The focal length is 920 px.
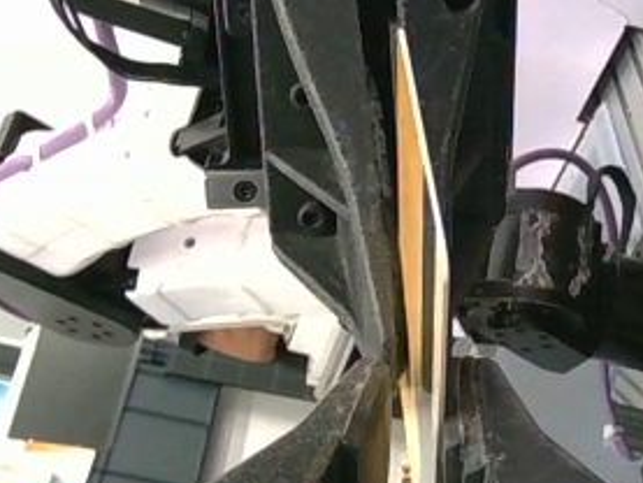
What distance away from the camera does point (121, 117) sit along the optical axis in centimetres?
42.0

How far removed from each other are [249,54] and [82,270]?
30.1 centimetres

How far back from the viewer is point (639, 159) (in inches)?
25.28

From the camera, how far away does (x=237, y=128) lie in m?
0.238

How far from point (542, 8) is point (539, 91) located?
8.0cm

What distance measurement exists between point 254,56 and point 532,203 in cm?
27.6

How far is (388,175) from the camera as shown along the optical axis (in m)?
0.172

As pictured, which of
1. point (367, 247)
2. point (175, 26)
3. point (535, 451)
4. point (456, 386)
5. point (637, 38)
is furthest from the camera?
point (637, 38)

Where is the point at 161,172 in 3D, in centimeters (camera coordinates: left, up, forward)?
(6.7, 2.9, 41.1)

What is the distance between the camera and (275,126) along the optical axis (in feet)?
0.711

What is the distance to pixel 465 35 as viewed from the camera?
0.607ft

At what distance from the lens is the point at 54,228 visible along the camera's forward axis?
0.468 meters

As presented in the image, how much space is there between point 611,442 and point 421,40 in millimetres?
447

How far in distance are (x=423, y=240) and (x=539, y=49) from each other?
63.9cm

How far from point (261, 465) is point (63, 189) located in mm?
375

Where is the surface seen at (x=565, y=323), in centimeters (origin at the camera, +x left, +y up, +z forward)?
(-12.4, -4.2, 45.0)

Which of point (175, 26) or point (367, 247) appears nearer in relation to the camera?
point (367, 247)

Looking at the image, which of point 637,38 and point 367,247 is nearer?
point 367,247

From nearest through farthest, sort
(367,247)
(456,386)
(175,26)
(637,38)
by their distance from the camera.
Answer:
(456,386) < (367,247) < (175,26) < (637,38)

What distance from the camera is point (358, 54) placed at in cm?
18.4

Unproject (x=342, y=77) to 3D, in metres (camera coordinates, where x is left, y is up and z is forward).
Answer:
(-0.005, 0.032, 0.182)

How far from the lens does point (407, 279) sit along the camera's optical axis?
157 millimetres

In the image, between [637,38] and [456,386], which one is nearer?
[456,386]
